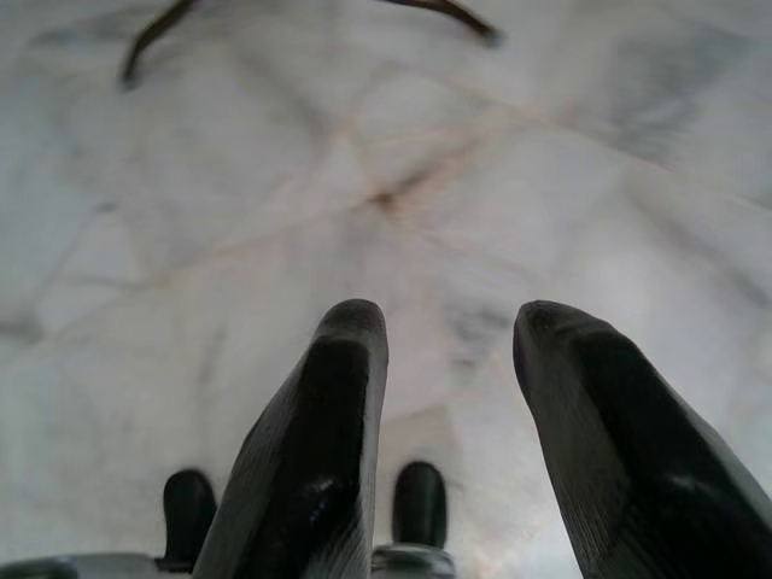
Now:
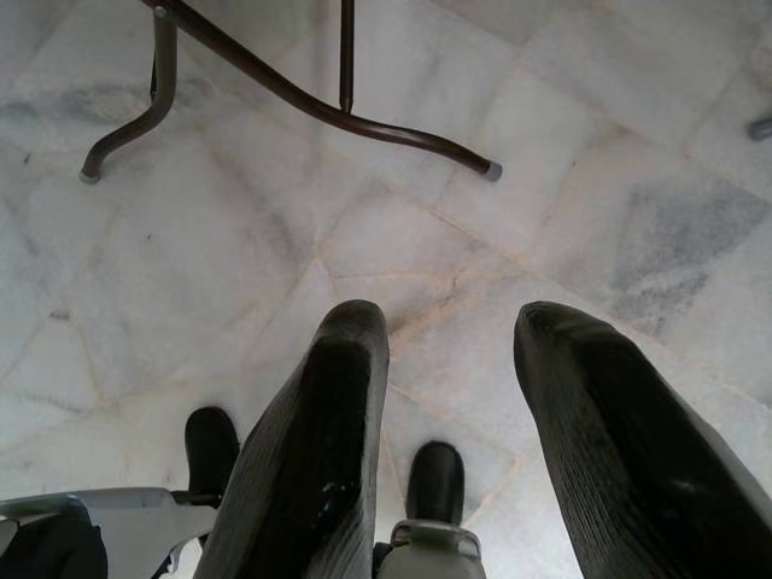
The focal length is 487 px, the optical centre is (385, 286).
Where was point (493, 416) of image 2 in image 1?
[516, 245]
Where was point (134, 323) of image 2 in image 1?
[177, 204]
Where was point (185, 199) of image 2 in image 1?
[216, 94]
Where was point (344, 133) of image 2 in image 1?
[358, 18]
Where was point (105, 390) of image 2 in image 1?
[154, 264]
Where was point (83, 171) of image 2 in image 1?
[120, 77]
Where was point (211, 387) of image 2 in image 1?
[253, 250]
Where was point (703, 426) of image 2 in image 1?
on the gripper
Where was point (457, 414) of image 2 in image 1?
[482, 246]
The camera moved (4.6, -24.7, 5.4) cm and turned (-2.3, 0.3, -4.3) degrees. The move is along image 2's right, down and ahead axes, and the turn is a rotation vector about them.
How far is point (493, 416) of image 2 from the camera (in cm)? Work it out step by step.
In image 1: (516, 245)
Lens distortion: small
With the camera's turn undone = (516, 245) rotated by (2.3, -0.3, 4.3) degrees = (517, 235)
Parallax in y = 235 − 416 = -181 px
Pixels from centre = 235 − 286 = -51 px
Depth = (focal length × move down − pixels from centre × move ahead) ÷ parallax = (487 × (-24.7) − (-51) × 5.4) ÷ (-181) = (-12028.9 − (-275.4)) ÷ (-181) = -11753.5 ÷ (-181) = 64.9 cm
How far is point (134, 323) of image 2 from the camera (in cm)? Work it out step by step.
In image 1: (177, 204)
Lens distortion: small
With the camera's turn undone = (177, 204) rotated by (2.3, -0.3, 4.3) degrees = (180, 168)
Parallax in y = 168 − 323 = -155 px
Pixels from centre = 168 − 286 = -118 px
Depth = (focal length × move down − pixels from centre × move ahead) ÷ parallax = (487 × (-24.7) − (-118) × 5.4) ÷ (-155) = (-12028.9 − (-637.2)) ÷ (-155) = -11391.7 ÷ (-155) = 73.5 cm
